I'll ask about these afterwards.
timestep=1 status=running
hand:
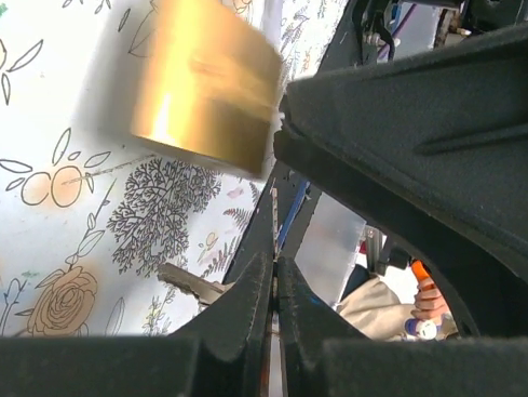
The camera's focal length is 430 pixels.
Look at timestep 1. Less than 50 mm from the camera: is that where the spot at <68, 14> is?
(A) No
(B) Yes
A
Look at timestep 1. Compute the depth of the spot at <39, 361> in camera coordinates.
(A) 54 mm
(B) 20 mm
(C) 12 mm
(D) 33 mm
D
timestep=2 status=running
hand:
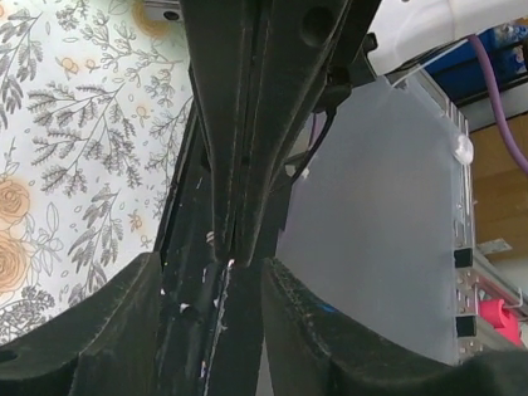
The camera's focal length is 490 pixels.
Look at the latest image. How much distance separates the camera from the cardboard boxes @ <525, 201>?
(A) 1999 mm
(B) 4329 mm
A
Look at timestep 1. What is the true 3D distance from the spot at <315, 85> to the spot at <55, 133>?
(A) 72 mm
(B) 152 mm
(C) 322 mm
A
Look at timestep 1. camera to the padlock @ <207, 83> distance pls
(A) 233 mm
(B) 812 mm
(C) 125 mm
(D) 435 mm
C
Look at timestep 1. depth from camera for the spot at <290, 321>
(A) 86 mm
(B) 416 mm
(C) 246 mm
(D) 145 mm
A
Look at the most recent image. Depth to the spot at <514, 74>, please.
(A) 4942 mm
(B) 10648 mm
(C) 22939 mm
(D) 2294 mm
D
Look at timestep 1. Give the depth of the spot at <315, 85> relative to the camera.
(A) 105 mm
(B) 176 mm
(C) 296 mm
A
